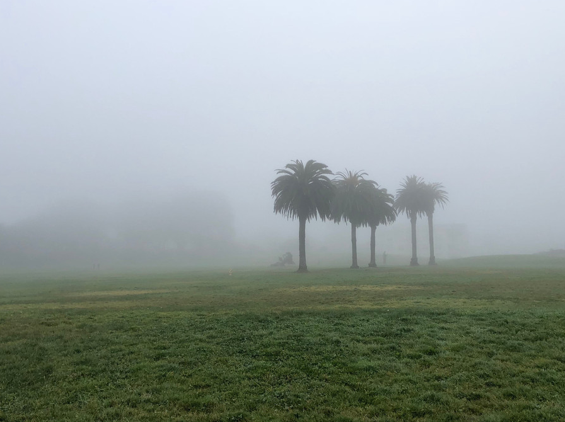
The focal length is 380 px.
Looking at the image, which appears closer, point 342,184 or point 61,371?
point 61,371

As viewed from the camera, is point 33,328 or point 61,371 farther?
point 33,328

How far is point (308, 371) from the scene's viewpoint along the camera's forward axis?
9500 mm

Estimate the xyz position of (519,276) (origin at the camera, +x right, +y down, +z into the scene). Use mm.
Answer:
(18247, 5132, 30001)

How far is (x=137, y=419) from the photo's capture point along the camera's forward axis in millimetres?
7147

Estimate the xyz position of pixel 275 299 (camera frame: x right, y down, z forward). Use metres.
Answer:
(-0.38, 4.88, 20.64)

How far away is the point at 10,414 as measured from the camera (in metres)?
7.49

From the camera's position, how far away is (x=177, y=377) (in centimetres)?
918

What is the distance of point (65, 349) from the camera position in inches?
451

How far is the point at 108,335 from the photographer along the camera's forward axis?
12991mm

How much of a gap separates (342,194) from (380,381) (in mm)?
47692

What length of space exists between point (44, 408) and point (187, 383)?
9.89ft

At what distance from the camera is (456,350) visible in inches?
417

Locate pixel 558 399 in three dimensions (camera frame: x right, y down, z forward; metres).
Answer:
(5.33, 3.65, 7.50)

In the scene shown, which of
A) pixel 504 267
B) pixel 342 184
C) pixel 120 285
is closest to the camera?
pixel 120 285

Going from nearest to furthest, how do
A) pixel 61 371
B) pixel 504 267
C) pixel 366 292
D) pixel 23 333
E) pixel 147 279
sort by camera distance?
pixel 61 371
pixel 23 333
pixel 366 292
pixel 147 279
pixel 504 267

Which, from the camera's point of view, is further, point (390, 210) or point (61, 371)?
point (390, 210)

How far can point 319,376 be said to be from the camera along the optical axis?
9191 mm

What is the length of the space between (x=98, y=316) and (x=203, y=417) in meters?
11.1

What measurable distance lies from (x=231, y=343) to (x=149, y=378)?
3.16m

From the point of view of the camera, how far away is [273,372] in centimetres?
947

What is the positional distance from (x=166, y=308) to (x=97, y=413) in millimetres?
10737

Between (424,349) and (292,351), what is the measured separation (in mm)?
3691
